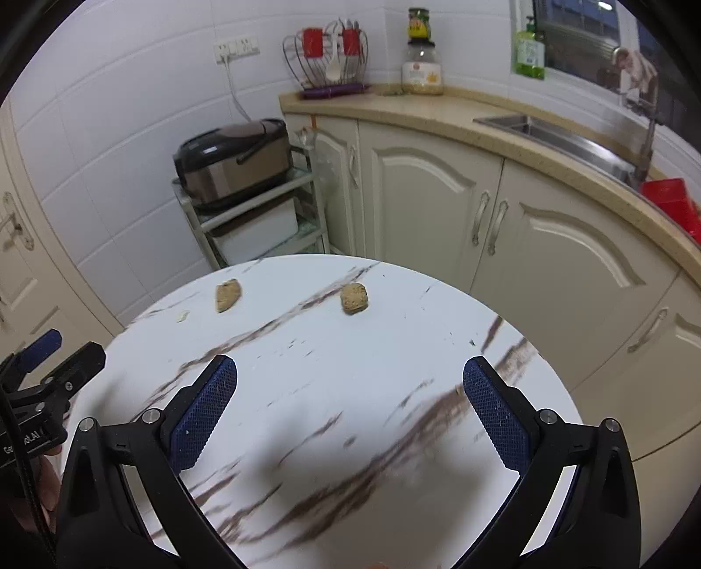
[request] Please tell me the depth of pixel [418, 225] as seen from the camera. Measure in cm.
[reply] 68.1
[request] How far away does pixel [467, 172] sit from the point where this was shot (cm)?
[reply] 47.7
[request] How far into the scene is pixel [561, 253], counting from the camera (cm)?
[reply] 39.5
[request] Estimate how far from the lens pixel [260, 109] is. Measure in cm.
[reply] 78.5
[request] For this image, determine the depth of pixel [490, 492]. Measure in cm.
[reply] 12.4
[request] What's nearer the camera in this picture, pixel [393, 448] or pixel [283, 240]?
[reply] pixel [393, 448]
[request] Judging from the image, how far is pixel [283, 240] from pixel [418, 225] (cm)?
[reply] 44.4
